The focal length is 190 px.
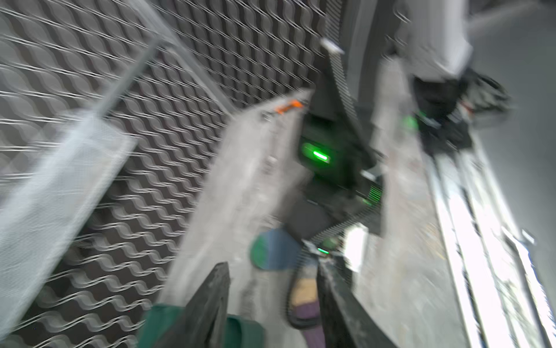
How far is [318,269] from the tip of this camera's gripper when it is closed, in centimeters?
2.3

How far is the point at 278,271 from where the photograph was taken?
1.460 feet

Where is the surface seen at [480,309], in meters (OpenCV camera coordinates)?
(0.287, 0.189, 0.272)

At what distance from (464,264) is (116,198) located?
31.64 inches

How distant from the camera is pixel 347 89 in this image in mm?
185

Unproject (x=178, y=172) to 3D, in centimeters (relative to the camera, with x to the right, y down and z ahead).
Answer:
(-35.6, 2.9, 73.3)

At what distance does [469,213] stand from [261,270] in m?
0.417

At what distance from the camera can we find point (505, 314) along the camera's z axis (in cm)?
26.0

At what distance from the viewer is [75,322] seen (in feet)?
1.563

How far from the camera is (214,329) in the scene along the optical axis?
70 mm

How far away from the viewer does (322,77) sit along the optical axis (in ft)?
0.641

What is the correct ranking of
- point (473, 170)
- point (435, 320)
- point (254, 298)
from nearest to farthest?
1. point (435, 320)
2. point (473, 170)
3. point (254, 298)

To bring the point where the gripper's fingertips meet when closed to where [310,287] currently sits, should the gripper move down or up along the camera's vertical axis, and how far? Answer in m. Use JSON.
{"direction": "down", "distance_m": 0.176}

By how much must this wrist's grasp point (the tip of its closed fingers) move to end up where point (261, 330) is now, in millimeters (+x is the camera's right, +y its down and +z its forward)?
(-23, 261, 299)

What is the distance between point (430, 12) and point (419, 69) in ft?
0.296

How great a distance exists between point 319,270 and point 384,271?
336 mm

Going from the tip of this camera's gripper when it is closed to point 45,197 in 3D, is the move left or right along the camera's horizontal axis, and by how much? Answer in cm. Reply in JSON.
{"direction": "left", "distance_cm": 43.0}

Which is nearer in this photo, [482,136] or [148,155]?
[482,136]

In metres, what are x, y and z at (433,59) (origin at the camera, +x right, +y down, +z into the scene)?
(0.248, -0.151, 0.302)

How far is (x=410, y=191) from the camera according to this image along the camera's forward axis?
0.390 meters

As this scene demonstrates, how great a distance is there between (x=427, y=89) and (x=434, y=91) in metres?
0.011

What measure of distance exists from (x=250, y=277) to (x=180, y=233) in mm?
371

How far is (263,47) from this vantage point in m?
0.711

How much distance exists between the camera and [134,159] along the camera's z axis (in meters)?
0.623

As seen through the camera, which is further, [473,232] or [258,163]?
[258,163]

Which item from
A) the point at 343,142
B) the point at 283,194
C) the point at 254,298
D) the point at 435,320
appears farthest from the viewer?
the point at 283,194

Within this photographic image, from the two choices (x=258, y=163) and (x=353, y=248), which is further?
(x=258, y=163)
